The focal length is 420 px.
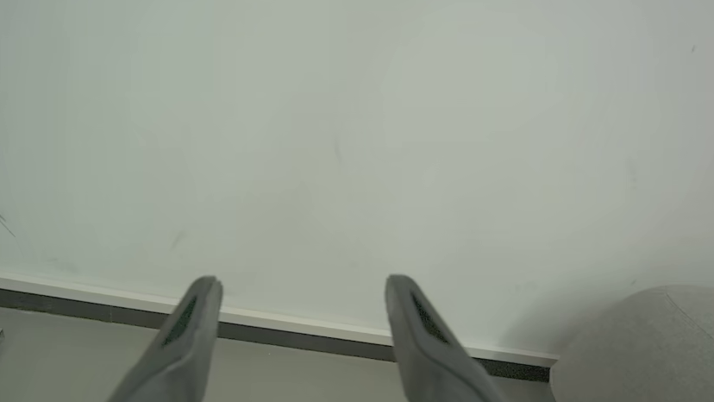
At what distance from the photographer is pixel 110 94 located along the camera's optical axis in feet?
1.674

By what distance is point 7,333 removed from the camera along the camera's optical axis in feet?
1.852

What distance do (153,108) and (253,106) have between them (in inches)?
5.05

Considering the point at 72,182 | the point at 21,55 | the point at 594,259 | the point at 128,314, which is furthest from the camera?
the point at 594,259

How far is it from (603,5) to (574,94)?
0.340ft

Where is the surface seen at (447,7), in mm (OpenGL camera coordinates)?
(102, 223, -537)

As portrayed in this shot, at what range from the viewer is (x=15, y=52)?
470mm

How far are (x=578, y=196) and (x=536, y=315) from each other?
9.37 inches

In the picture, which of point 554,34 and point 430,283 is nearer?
point 554,34

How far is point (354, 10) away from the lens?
1.708ft

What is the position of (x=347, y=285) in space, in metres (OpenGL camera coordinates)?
(-0.016, -0.143, -0.701)

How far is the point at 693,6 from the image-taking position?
0.581 meters

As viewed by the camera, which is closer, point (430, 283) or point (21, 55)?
point (21, 55)

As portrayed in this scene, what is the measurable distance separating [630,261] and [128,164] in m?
0.813

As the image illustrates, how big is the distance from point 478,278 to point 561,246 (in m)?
0.137

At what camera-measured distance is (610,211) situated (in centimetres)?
70.4

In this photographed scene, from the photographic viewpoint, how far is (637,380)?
0.558 meters

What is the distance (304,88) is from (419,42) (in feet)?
0.485

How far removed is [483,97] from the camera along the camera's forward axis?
593mm

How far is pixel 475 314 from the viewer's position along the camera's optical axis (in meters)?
0.768

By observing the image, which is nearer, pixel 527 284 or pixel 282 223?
pixel 282 223

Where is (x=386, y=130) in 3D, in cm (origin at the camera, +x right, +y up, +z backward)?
(3.8, 9.2, -59.1)

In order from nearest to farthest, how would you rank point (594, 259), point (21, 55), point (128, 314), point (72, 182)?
point (21, 55)
point (72, 182)
point (128, 314)
point (594, 259)
